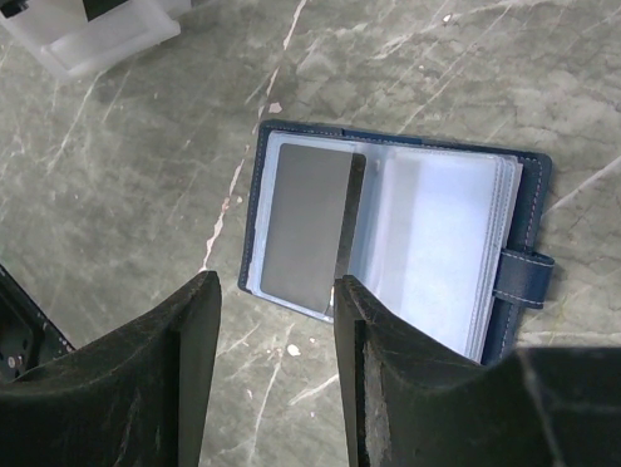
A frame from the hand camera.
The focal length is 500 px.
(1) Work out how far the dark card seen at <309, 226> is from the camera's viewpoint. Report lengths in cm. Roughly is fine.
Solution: 26 centimetres.
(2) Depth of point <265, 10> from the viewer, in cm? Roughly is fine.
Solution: 29 centimetres.
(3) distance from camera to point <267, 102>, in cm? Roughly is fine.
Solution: 29 centimetres.
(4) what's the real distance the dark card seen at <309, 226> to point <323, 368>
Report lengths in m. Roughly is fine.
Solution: 0.08 metres.
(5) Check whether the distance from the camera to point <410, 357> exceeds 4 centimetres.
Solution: Yep.
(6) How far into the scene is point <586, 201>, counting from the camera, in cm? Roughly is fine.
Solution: 21 centimetres.
